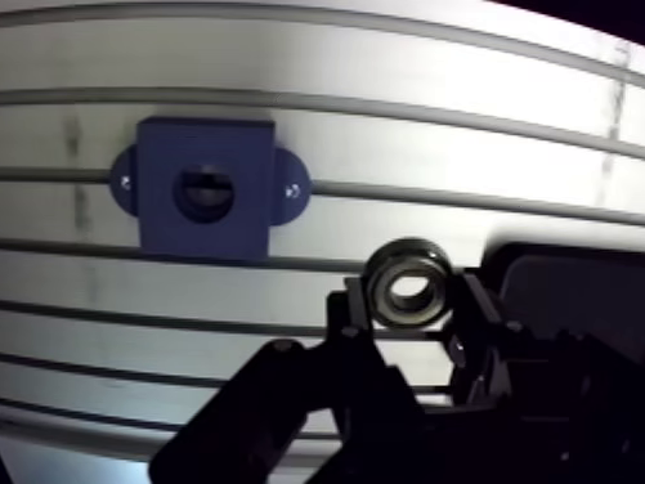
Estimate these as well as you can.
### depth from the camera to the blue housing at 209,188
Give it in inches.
10.6

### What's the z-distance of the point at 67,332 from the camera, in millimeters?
320

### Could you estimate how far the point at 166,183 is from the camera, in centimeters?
25.8

